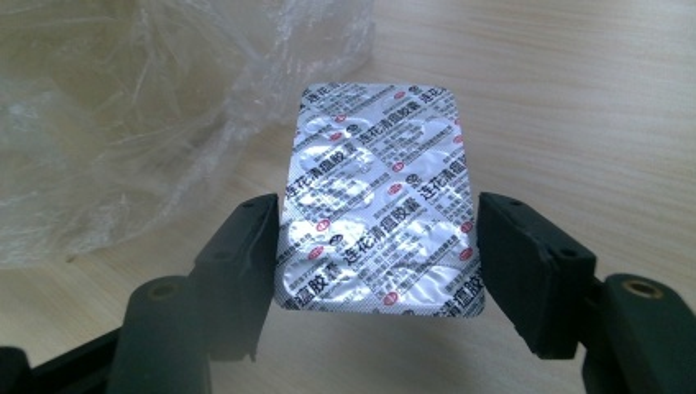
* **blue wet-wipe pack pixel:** blue wet-wipe pack not found
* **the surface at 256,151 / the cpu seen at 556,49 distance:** not in this picture
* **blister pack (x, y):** 378,197
